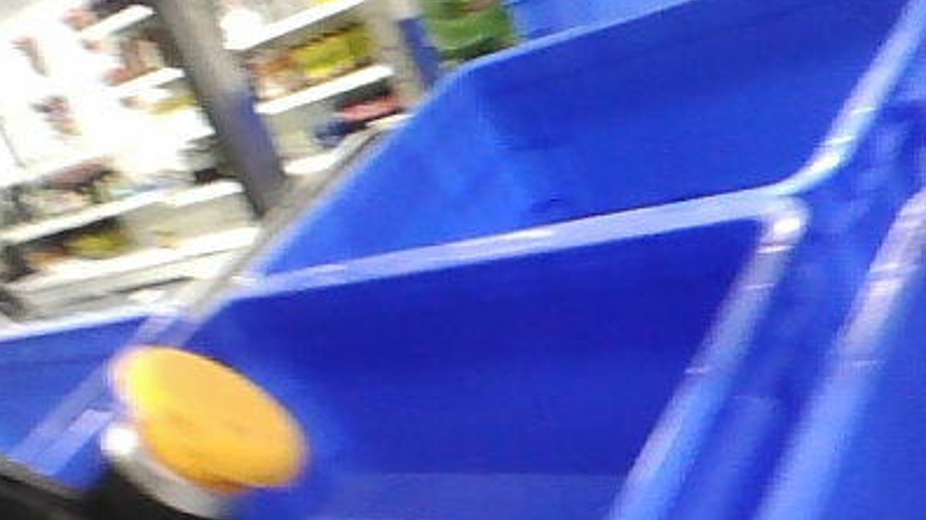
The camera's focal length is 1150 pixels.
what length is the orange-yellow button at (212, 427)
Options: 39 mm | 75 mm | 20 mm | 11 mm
39 mm
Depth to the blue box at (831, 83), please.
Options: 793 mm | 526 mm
793 mm
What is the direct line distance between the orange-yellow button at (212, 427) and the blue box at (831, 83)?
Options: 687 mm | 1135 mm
687 mm
